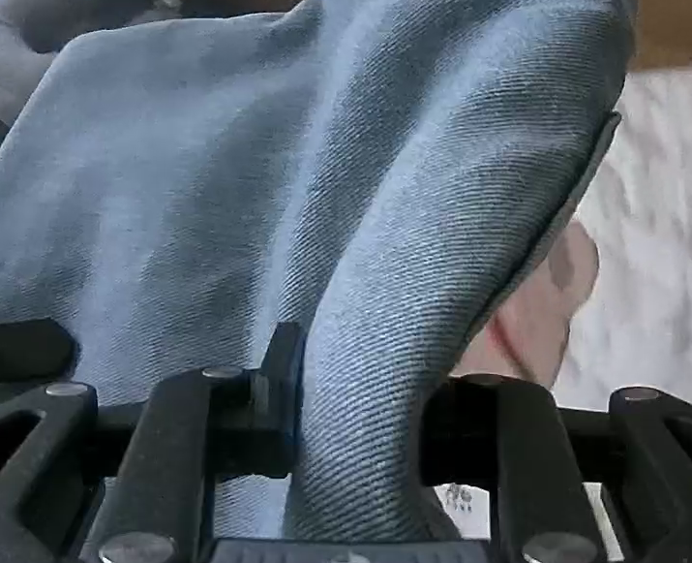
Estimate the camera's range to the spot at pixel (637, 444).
78 mm.
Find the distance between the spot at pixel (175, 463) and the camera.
74 mm.
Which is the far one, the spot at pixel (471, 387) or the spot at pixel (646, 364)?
The spot at pixel (646, 364).
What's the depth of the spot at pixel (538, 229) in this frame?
98 mm.
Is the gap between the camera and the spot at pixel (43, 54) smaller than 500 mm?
No.
